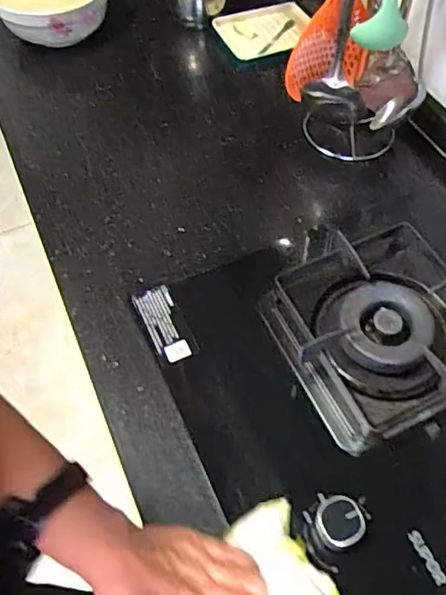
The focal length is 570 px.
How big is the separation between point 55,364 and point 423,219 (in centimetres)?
111.3

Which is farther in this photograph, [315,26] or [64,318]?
[64,318]

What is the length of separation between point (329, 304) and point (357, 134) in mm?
316

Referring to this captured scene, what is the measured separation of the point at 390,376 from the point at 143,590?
0.315 meters

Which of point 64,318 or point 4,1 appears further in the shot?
point 64,318

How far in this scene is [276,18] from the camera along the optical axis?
99.2 cm

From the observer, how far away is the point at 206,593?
0.468 m

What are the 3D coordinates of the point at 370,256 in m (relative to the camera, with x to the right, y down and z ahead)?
(0.189, -0.053, 0.709)

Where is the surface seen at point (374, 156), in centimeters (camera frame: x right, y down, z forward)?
(22.3, -20.7, 80.6)

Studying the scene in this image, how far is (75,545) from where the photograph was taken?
1.457ft

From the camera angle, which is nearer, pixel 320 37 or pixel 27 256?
pixel 320 37

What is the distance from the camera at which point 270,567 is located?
49.5cm

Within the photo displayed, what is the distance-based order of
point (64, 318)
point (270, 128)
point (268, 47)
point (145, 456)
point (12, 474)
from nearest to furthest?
point (12, 474) → point (145, 456) → point (270, 128) → point (268, 47) → point (64, 318)

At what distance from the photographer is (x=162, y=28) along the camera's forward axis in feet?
3.286

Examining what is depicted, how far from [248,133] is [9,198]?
1.190m

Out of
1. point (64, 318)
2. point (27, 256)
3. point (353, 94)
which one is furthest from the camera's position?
point (27, 256)

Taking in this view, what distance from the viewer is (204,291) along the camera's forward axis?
0.699 meters

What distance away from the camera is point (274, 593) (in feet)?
1.589

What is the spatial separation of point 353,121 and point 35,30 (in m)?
0.527

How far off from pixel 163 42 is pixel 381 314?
0.670 meters

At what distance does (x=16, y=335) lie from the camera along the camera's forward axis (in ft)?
5.180

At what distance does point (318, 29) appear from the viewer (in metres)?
0.724

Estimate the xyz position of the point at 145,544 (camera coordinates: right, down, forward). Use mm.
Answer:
(-62, 200, 479)
